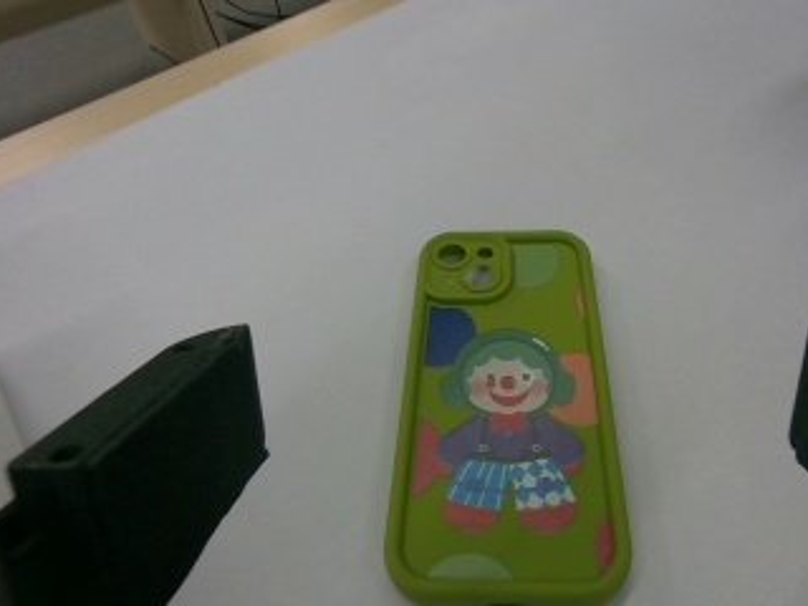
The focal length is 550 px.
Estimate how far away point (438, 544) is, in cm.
17.0
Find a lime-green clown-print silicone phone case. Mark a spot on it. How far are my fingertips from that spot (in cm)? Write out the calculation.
Where the fingertips would meet: at (528, 340), depth ≈ 11.4 cm
Lime-green clown-print silicone phone case: at (506, 526), depth ≈ 17.2 cm
Ahead = object depth − fingertip depth = 17.2 − 11.4 = 5.8 cm
Right of the fingertips ≈ -0.2 cm
Down from the fingertips ≈ 6.3 cm
Total distance = √(ahead² + right² + down²) = √(5.8² + (-0.2)² + 6.3²) = 8.6 cm
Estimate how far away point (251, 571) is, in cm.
17.7
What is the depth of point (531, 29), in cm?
43.0
